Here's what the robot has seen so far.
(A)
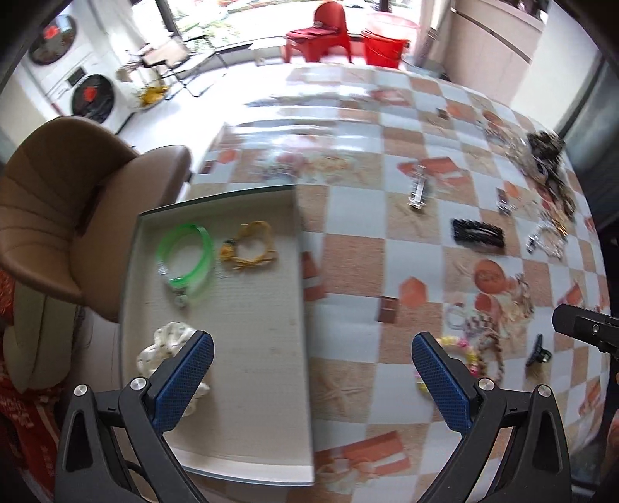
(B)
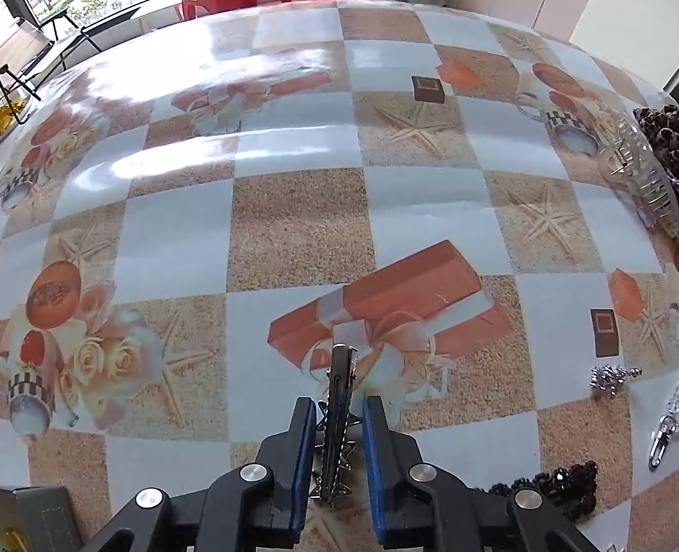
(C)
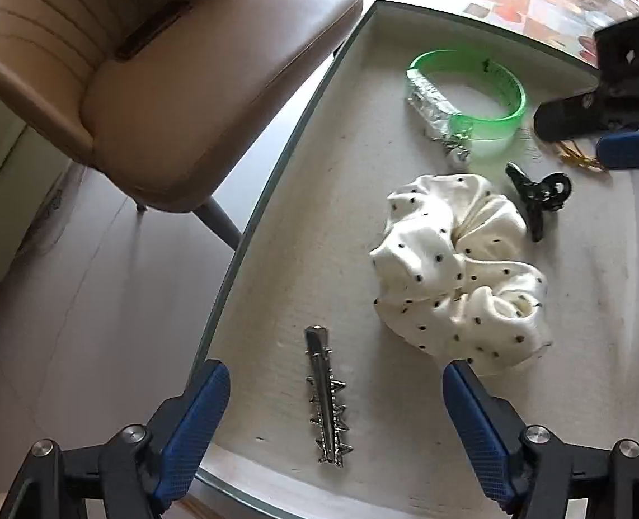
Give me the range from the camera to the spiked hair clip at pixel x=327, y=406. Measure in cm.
13.9

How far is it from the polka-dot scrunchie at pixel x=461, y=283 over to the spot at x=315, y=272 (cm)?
6.9

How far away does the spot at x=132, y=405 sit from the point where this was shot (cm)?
73.2

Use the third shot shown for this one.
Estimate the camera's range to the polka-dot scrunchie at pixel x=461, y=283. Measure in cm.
12.3

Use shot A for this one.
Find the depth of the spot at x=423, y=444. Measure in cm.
17.2

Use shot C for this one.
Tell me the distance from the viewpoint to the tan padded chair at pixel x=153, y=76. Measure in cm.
43.0

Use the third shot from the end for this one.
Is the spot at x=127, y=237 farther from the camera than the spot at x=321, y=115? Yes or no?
Yes

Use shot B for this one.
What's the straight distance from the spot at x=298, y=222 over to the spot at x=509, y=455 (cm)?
14.1

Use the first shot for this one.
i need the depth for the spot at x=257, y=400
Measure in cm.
19.9

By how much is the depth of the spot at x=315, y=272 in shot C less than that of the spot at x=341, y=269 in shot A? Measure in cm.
7.7

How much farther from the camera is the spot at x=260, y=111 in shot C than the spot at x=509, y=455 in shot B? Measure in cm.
28.0

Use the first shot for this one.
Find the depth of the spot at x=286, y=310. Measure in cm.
22.7

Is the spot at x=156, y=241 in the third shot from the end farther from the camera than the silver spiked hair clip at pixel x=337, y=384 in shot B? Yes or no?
Yes

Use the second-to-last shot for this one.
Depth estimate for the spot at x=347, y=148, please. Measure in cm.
17.6

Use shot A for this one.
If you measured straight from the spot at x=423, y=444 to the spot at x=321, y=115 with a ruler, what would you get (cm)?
45.3

